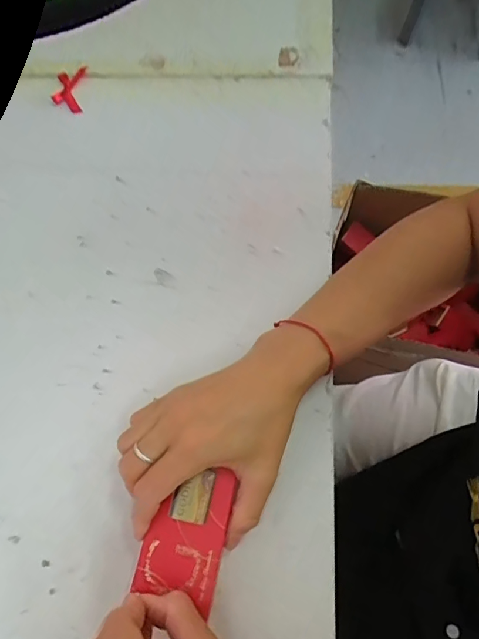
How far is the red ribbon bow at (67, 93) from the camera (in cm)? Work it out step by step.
Edge pixels: (80, 67), (80, 113)
Real span: about 4.6 cm
Span in pixels = 113 - 67 = 46 px
Focal length: about 460 px
Distance = focal length * real span / span in pixels = 460 * 4.6 / 46 = 46.0 cm
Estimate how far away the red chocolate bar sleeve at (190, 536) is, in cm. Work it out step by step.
Edge pixels: (233, 472), (197, 610)
Real span: about 9.0 cm
Span in pixels = sqrt((233 - 197)^2 + (610 - 472)^2) = 143 px
Distance = focal length * real span / span in pixels = 460 * 9.0 / 143 = 29.0 cm
